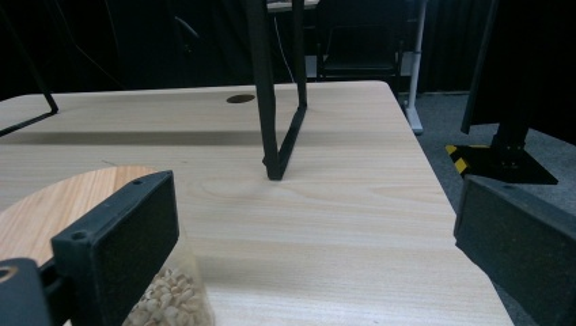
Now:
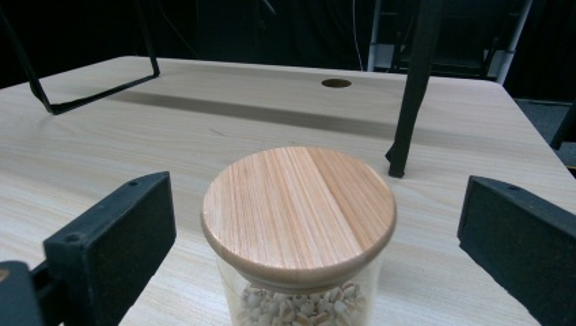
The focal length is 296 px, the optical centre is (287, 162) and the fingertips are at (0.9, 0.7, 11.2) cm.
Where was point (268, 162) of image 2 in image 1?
[70, 186]
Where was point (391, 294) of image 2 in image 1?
[247, 290]
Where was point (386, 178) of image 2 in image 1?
[265, 183]
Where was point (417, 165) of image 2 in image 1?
[298, 166]
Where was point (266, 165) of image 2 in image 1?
[67, 189]
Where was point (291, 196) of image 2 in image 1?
[70, 215]
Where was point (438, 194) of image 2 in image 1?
[309, 190]
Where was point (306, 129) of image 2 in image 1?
[200, 147]
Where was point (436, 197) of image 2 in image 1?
[308, 193]
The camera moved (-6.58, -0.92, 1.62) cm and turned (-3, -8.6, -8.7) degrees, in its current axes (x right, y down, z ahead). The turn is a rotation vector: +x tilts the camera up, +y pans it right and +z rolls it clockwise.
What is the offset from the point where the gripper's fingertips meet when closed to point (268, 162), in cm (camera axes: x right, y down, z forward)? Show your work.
Match in image 1: (70, 186)
Lens distortion: small
Corrected for the turn = (70, 186) rotated by (3, 8.6, 8.7) degrees = (132, 142)
Parallax in x = 132 - 268 = -136 px
Pixels from centre = 132 - 287 = -155 px
Depth = (focal length * move right - pixels from centre * move ahead) / parallax = (296 * (-6.58) - (-155) * 1.62) / (-136) = (-1947.68 - (-251.1)) / (-136) = -1696.58 / (-136) = 12.5 cm
Right of the camera = (x - centre x) * depth / focal length = (268 - 287) * 12.5 / 296 = -0.8 cm
Down from the camera = (y - centre y) * depth / focal length = (162 - 162) * 12.5 / 296 = 0.0 cm
From the fingertips = (right, down, depth) - fingertips = (-0.8, 0.0, 12.5) - (0.9, 0.7, 11.2) = (-1.7, -0.7, 1.3) cm
Is that point where the fingertips would close? maybe
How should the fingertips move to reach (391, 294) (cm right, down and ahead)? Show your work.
Match in image 1: (247, 290)
Lens distortion: small
Corrected for the turn = (247, 290) rotated by (3, 8.6, 8.7) degrees = (275, 267)
Parallax in x = 275 - 391 = -116 px
Pixels from centre = 275 - 287 = -12 px
Depth = (focal length * move right - pixels from centre * move ahead) / parallax = (296 * (-6.58) - (-12) * 1.62) / (-116) = (-1947.68 - (-19.44)) / (-116) = -1928.24 / (-116) = 16.6 cm
Right of the camera = (x - centre x) * depth / focal length = (391 - 287) * 16.6 / 296 = 5.8 cm
Down from the camera = (y - centre y) * depth / focal length = (294 - 162) * 16.6 / 296 = 7.4 cm
From the fingertips = (right, down, depth) - fingertips = (5.8, 7.4, 16.6) - (0.9, 0.7, 11.2) = (4.9, 6.7, 5.4) cm
Is that point where the fingertips would close? no
